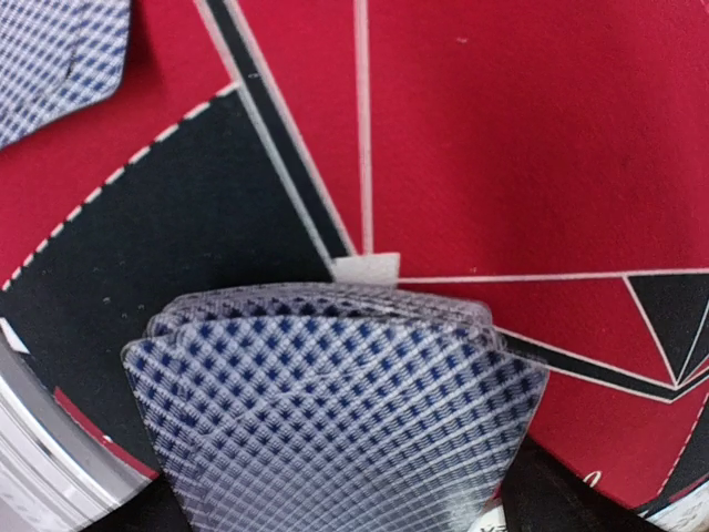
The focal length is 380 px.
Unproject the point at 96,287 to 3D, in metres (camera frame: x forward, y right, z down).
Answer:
(0.073, -0.060, 0.005)

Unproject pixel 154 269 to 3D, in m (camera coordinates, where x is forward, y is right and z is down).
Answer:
(0.072, -0.042, 0.001)

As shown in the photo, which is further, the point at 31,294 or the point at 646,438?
the point at 646,438

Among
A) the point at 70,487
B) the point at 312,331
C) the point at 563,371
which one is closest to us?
the point at 312,331

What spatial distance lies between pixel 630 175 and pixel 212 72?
8.6 centimetres

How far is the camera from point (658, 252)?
0.07 metres

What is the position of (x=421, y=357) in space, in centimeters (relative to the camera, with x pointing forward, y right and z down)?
(6.0, 1.1, 1.5)

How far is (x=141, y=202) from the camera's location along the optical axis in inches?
2.62

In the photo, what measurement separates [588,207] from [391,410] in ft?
0.18

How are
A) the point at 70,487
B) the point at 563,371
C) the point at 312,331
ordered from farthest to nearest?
1. the point at 70,487
2. the point at 563,371
3. the point at 312,331

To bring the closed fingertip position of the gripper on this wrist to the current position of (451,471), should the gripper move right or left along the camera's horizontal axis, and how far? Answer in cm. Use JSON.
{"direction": "right", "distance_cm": 1.9}

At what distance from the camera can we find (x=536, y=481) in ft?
0.21

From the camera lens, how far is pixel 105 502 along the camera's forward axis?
11.3 centimetres

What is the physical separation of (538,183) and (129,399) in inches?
4.41

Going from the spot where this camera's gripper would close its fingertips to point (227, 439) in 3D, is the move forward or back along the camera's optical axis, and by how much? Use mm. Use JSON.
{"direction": "back", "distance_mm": 30}

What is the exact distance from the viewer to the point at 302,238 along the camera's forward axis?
0.229ft

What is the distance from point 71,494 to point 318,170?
177mm

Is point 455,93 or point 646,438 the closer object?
point 455,93

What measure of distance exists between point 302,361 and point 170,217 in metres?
0.04

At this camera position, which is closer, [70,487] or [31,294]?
[31,294]

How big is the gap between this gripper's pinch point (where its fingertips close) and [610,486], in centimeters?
10.4

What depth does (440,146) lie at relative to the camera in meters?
0.06

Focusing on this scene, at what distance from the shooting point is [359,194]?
6.7 centimetres

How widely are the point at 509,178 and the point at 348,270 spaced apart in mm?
35

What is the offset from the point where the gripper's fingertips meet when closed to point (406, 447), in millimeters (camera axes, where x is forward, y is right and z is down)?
(-26, 8, -16)

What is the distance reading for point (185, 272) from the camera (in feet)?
0.24

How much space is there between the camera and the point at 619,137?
0.202 feet
